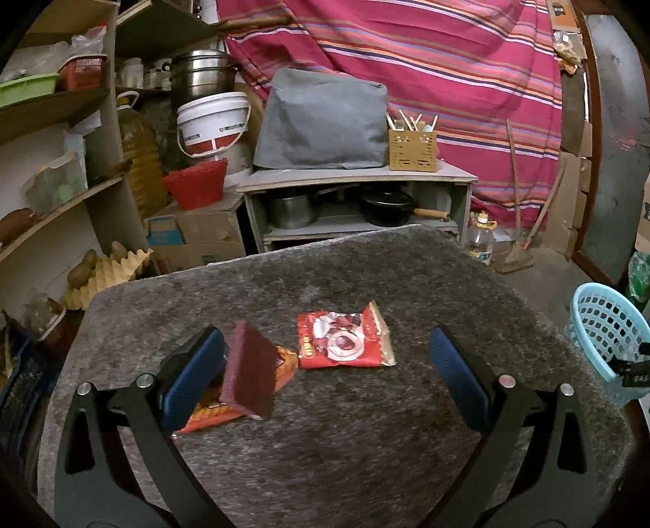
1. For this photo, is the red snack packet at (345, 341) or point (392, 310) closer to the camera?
red snack packet at (345, 341)
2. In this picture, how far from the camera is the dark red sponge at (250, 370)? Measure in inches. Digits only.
8
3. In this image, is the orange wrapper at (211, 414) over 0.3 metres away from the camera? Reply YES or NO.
NO.
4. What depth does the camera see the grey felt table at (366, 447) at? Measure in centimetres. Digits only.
16
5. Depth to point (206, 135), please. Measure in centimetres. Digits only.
76
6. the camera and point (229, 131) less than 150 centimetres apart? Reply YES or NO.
YES.
